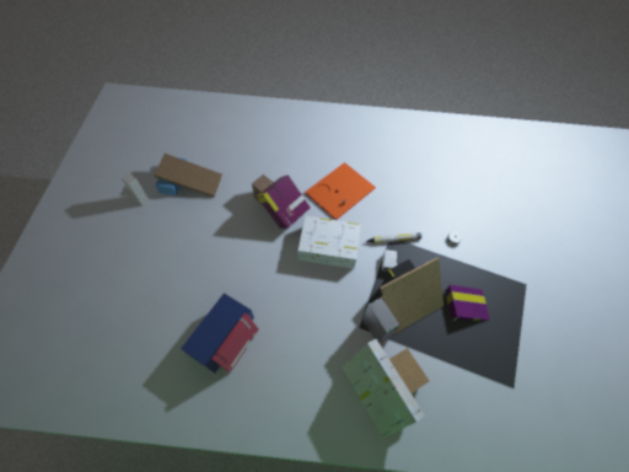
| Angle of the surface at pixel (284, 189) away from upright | 51 deg |
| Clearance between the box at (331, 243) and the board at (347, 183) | 3.0cm |
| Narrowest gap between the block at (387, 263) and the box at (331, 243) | 6.6cm |
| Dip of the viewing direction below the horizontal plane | 60 deg |
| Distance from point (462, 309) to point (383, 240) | 23.8cm |
